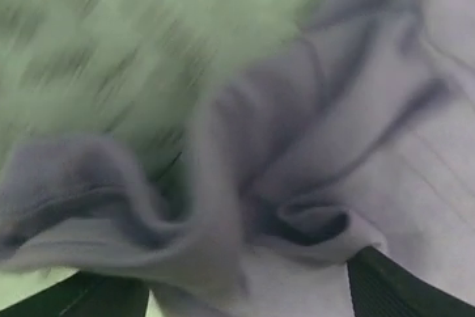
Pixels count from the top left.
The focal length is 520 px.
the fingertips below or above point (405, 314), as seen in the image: Above
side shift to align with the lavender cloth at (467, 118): Right: 6.0 cm
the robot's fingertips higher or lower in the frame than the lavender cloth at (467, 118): Lower
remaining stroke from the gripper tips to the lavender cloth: 2.1 cm
